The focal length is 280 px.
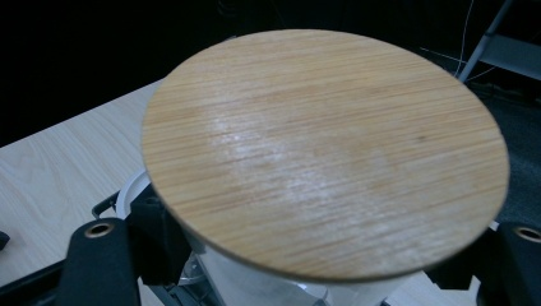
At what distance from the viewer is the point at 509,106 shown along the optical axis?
1.683 meters

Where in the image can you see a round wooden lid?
(326, 149)

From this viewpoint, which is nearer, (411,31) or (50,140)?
(50,140)

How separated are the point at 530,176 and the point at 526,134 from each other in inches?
13.78

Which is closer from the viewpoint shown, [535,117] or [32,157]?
[32,157]

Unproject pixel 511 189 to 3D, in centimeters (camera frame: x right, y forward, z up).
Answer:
(107.2, 122.4, -16.3)

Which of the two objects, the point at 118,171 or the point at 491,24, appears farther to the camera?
the point at 491,24

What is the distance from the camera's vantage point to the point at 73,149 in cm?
40.8

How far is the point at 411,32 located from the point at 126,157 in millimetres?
2107

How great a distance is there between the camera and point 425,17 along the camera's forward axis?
1729 mm

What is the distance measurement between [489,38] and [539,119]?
600 mm

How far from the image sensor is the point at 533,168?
1319 millimetres

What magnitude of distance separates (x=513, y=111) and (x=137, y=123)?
206.0 cm

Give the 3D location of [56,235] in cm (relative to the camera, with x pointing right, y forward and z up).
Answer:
(-24.4, 31.4, -9.4)

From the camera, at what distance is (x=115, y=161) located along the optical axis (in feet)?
1.302

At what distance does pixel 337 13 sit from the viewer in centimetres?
157.2

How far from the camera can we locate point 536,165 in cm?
133.8

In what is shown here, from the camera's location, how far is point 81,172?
1.245ft
